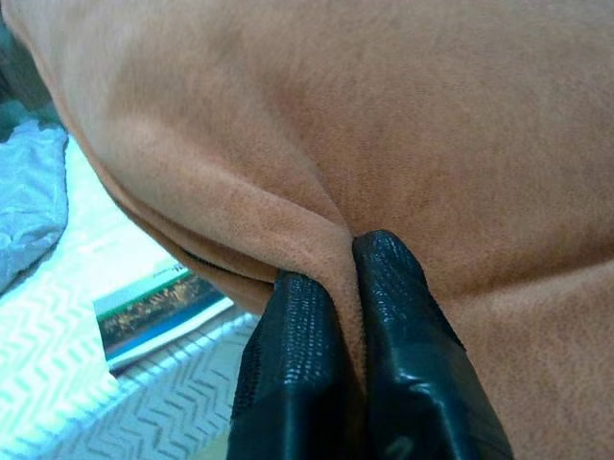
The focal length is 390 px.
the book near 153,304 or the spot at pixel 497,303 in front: spot at pixel 497,303
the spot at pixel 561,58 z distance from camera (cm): 10.4
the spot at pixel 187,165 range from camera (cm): 9.2
